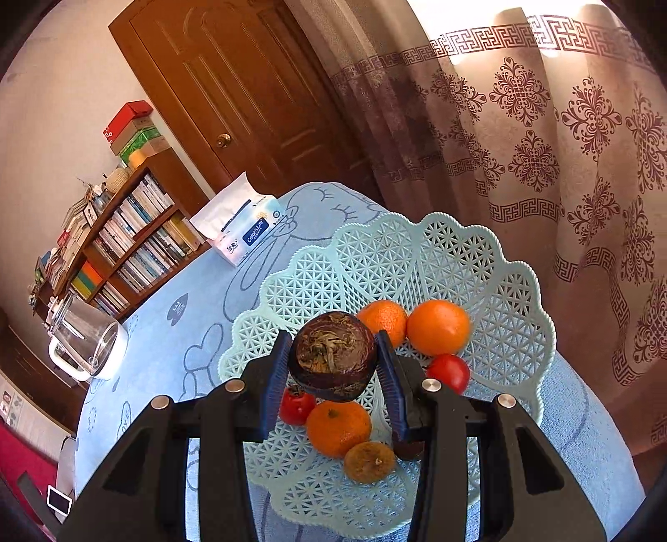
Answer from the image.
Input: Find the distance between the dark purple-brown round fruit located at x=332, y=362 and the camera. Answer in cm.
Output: Depth: 10.1 cm.
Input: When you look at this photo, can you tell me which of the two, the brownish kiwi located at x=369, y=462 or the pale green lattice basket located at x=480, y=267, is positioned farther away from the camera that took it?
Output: The pale green lattice basket, by depth.
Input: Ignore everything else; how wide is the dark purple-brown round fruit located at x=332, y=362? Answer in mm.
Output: I'd say 38 mm.
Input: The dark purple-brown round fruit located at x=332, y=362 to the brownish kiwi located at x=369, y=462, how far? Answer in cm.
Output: That's roughly 6.3 cm.
